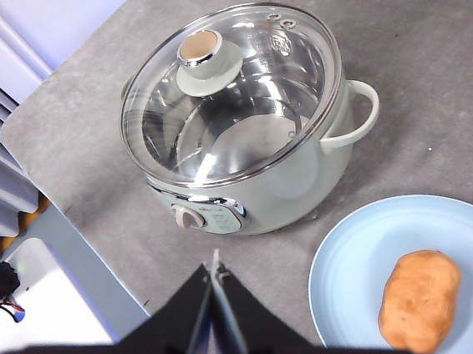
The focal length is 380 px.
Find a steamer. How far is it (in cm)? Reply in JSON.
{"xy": [272, 179], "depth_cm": 35.0}
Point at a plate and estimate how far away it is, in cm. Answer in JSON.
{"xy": [348, 259], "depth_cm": 39.3}
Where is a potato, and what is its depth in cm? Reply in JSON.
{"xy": [420, 300], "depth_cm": 31.0}
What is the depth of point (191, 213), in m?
0.391
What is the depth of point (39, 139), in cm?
68.7
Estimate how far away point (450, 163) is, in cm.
40.7
